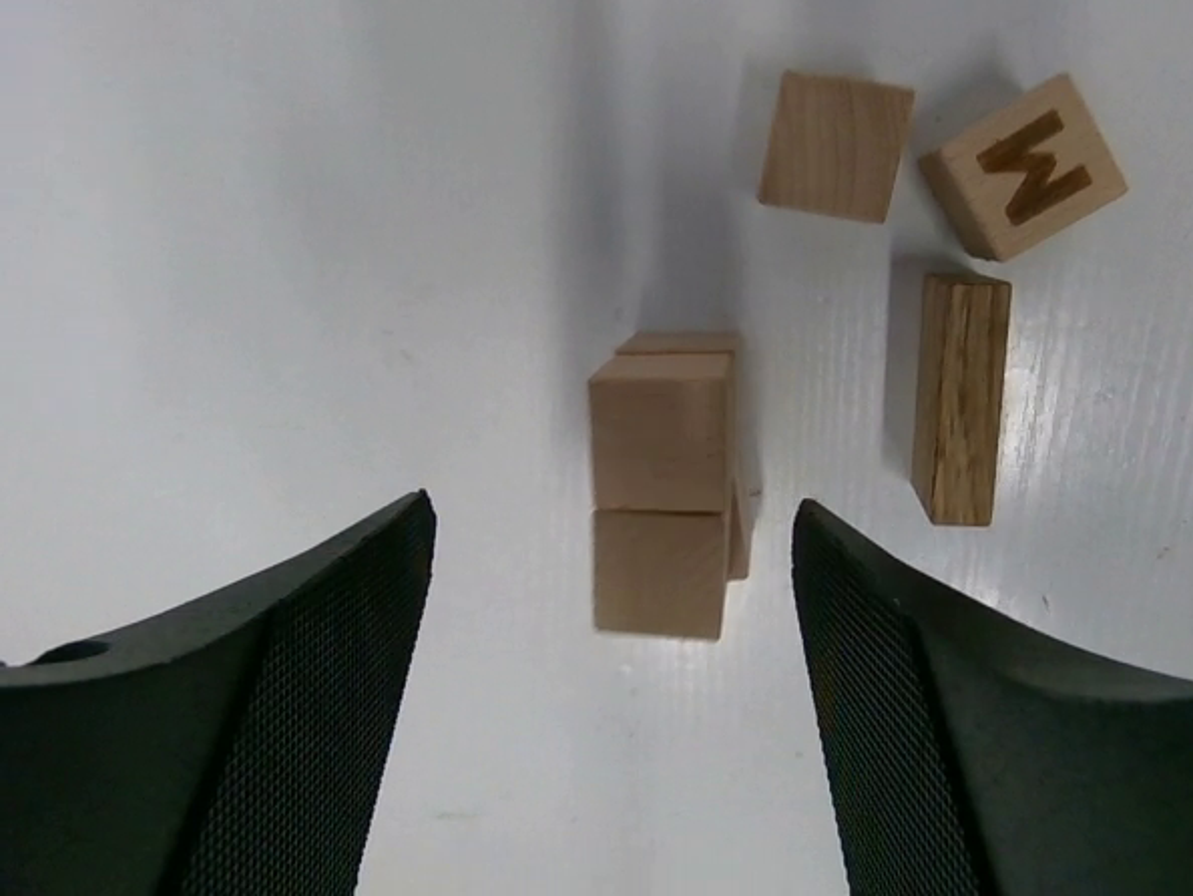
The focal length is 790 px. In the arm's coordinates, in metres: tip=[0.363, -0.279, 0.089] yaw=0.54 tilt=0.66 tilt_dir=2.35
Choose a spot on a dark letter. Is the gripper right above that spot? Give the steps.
Dark letter: pixel (1025, 163)
Where the gripper would land: (633, 475)
Error right in the image ≈ 0.081 m
Error up in the image ≈ 0.067 m
Image right, in the arm's axes = (cos(yaw), sin(yaw)) = (cos(0.54), sin(0.54)) = (0.858, 0.514)
Image up, in the arm's axes = (-sin(yaw), cos(yaw)) = (-0.514, 0.858)
Move = error right · image right + error up · image up = 0.081 · (0.858, 0.514) + 0.067 · (-0.514, 0.858) = (0.035, 0.099) m
New position = tip + move = (0.363, -0.279) + (0.035, 0.099) = (0.398, -0.180) m
Length of the move = √(0.035² + 0.099²) = 0.105 m
Lined up (within 0.02 m)? 0.105 ≥ 0.02, so no
